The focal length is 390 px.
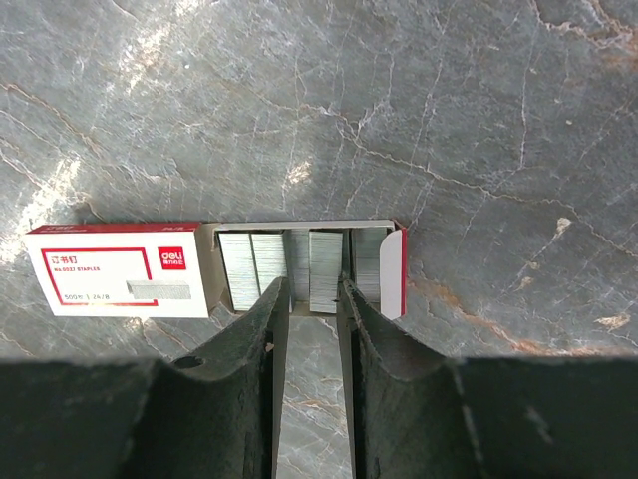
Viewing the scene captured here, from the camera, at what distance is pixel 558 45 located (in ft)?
0.368

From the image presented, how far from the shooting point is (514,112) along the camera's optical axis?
0.122 metres

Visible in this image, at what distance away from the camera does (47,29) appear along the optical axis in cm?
13.3

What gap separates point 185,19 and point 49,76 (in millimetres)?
58

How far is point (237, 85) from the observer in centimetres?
13.1

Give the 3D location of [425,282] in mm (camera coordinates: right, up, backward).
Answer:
(43, -17, -154)

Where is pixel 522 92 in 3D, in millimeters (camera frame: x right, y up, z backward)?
(63, 45, -119)

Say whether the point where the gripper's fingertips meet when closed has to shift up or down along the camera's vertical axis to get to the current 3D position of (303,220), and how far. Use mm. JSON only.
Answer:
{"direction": "up", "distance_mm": 26}

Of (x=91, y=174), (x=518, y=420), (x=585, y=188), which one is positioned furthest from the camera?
(x=91, y=174)

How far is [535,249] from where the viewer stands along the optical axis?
0.141m

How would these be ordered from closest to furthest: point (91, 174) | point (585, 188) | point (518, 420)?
point (518, 420) → point (585, 188) → point (91, 174)

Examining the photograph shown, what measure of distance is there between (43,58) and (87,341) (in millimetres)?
134

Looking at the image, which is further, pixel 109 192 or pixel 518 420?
pixel 109 192

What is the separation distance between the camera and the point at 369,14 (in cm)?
11.6

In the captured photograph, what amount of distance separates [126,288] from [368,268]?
0.321 ft

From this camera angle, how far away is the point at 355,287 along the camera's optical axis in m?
0.134

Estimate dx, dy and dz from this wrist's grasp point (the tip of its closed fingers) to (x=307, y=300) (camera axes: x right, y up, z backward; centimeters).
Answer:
(-0.2, -0.7, -1.5)

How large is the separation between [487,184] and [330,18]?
0.244 ft

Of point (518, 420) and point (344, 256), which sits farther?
point (344, 256)

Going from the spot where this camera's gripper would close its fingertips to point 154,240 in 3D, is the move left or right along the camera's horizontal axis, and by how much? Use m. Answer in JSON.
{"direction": "left", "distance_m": 0.060}

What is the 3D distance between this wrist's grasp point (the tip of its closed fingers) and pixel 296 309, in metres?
0.021

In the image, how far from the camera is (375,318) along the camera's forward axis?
0.342 feet

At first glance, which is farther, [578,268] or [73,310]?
[73,310]

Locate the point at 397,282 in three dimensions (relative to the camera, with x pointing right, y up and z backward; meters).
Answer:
(0.030, -0.016, -0.148)

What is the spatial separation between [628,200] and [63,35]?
0.199 meters

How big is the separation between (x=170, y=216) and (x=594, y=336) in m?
0.176

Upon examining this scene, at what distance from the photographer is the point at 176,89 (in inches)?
5.32
